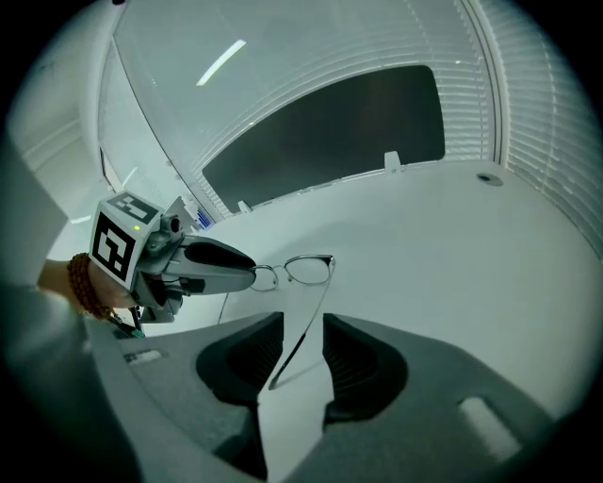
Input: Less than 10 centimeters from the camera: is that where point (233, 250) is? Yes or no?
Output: No.
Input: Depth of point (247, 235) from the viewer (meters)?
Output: 0.408 meters.
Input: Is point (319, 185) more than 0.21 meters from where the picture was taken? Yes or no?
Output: Yes.
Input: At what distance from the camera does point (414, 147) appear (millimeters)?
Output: 256 millimeters.
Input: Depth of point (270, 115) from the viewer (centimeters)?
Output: 29.6 centimeters.
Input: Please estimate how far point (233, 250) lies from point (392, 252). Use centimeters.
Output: 22.1 centimeters.
